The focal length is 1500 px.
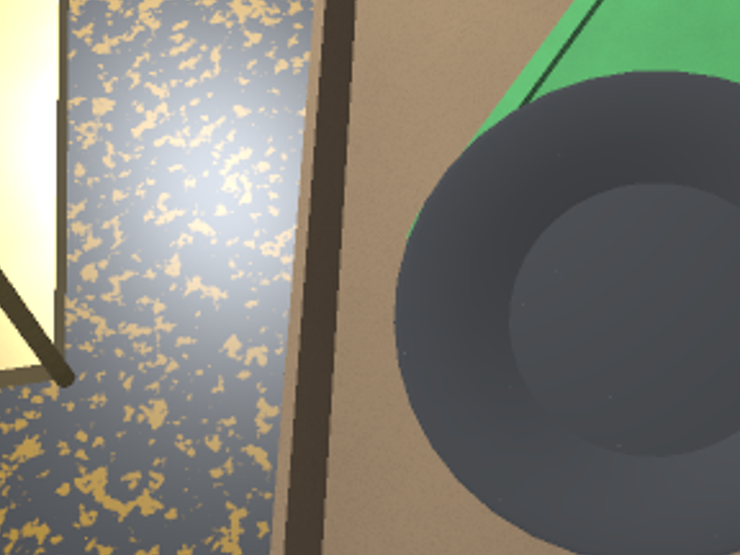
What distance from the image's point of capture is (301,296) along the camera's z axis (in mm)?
542

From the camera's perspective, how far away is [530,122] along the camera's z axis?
1.834ft

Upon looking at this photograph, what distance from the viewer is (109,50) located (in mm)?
704

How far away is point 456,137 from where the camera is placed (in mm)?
653
